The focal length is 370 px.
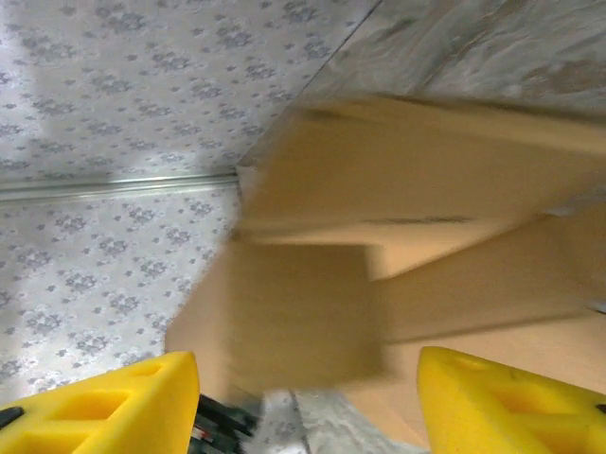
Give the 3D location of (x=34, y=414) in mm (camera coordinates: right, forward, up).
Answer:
(-46, 63, -32)

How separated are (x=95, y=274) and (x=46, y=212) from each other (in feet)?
0.479

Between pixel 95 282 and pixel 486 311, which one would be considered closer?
pixel 486 311

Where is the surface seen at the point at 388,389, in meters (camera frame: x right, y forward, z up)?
(0.086, 0.374, -0.165)

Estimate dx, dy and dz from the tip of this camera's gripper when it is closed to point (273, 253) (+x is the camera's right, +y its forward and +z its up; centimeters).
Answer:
(-1.1, 2.0, 2.7)

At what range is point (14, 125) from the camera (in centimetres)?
50.3

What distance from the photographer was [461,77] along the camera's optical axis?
394 millimetres

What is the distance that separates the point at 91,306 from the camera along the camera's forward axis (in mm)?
682

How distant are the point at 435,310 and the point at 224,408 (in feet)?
0.669

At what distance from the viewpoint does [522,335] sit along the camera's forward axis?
0.688ft

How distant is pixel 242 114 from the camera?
65.3 cm

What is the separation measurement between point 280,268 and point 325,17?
45.6cm

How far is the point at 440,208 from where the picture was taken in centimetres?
14.8

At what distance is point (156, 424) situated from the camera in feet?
0.231

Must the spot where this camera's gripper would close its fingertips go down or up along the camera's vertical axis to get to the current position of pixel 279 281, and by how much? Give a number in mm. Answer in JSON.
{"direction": "up", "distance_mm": 19}

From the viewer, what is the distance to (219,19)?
1.392 ft

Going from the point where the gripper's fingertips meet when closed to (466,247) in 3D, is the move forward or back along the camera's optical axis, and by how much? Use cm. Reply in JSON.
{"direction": "forward", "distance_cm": 12.5}

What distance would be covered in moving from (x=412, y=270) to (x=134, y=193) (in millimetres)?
679

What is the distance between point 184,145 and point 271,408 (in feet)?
1.903

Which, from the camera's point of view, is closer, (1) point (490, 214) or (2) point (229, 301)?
(2) point (229, 301)

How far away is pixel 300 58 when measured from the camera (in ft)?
1.764

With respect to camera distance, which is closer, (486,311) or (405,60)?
(486,311)

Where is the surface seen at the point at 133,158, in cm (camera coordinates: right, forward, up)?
(-32.1, 69.4, 13.0)

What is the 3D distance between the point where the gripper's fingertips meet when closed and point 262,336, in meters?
0.018

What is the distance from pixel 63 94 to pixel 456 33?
0.480 metres

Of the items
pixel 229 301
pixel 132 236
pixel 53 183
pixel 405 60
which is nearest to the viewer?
pixel 229 301

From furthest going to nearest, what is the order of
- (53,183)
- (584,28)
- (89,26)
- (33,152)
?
(53,183) → (33,152) → (89,26) → (584,28)
